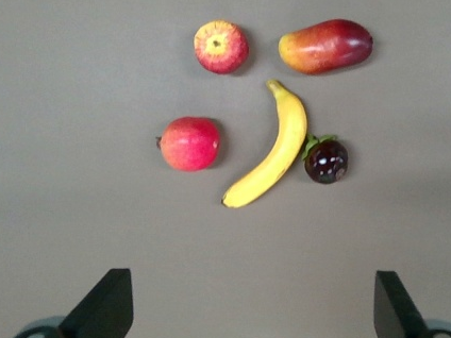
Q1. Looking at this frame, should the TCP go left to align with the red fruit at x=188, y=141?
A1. yes

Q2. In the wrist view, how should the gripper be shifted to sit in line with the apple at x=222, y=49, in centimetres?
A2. 6.2 cm left; 14.1 cm up

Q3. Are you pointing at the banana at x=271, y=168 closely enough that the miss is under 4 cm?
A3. yes

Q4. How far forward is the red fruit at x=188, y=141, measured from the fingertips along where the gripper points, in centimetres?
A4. 38.0 cm

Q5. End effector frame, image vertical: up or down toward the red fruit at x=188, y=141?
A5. up

